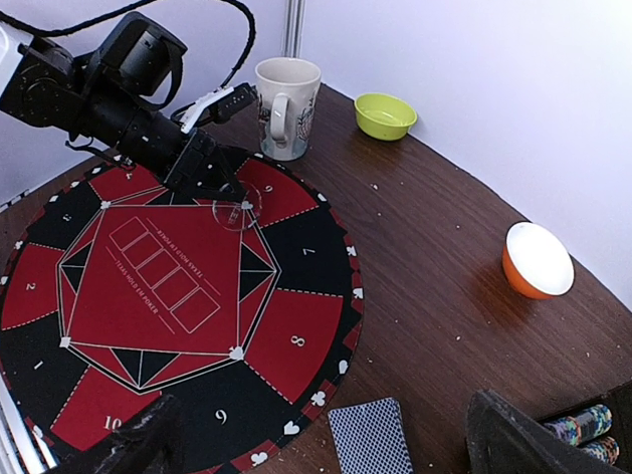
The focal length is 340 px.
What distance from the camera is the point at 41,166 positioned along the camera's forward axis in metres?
0.448

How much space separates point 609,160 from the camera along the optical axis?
0.366 metres

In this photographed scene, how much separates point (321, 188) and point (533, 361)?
14.77 inches

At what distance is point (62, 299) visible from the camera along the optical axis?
0.328 m

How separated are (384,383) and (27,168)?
2.085 feet

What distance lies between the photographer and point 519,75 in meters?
0.415

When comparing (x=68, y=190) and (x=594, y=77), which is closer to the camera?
(x=594, y=77)

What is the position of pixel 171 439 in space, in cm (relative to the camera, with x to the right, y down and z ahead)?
(-4.5, 6.2, 8.6)

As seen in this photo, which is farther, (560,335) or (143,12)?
(143,12)

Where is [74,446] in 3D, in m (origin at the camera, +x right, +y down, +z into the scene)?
(-0.239, 0.207, 0.235)

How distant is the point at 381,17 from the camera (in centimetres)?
53.2

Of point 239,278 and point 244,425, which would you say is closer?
point 244,425

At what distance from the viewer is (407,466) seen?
0.820 feet

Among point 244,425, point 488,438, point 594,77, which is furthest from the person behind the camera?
point 594,77

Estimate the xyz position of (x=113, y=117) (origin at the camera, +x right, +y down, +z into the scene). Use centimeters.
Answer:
(-18.8, -10.9, 26.4)

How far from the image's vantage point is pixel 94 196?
0.430 metres

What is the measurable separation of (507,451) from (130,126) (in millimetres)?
346

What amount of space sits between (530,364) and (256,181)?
0.444m

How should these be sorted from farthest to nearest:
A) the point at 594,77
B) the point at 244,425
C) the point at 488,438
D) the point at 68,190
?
the point at 68,190 > the point at 594,77 > the point at 244,425 > the point at 488,438

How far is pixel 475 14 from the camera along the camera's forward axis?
412 mm

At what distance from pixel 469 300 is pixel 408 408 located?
6.44 inches

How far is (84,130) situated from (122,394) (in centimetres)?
25.9

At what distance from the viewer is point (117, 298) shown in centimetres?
34.2
